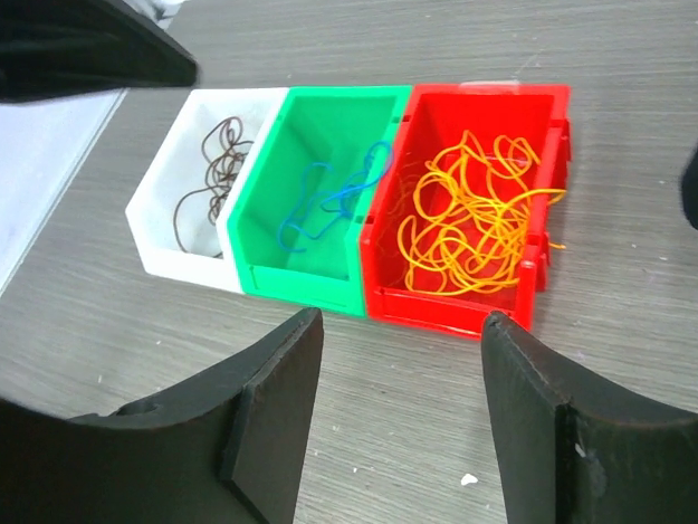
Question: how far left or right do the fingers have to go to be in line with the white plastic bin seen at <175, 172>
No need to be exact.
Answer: Left 22 cm

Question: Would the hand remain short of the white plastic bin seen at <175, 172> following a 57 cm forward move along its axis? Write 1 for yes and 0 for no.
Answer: 0

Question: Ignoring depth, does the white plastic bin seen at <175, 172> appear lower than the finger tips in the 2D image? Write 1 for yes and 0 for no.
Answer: 0

